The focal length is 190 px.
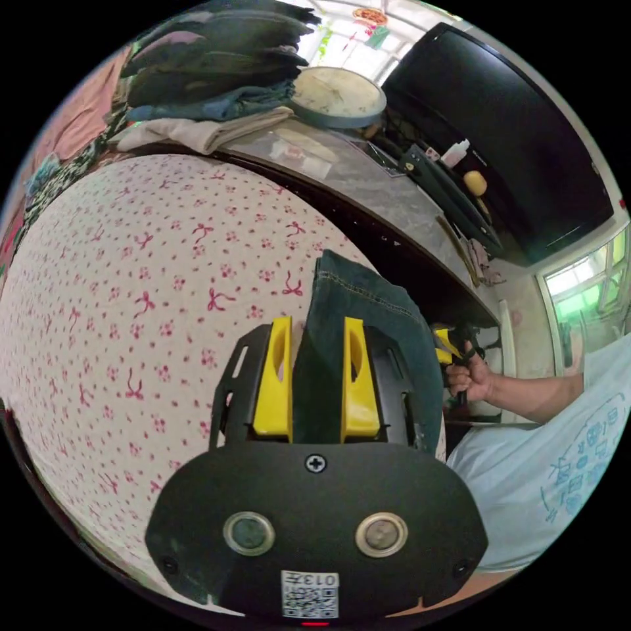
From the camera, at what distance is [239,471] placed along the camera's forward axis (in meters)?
0.04

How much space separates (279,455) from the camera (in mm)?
47

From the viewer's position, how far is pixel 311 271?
0.649 ft

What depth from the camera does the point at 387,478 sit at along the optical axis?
0.04 metres

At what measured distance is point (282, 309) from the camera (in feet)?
0.57

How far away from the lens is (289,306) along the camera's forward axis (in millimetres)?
178

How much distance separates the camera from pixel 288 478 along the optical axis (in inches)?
1.62

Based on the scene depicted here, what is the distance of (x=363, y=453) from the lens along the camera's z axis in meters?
0.05

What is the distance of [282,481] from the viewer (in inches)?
1.59

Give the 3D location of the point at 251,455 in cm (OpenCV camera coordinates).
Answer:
(-2.1, 4.2, 4.6)
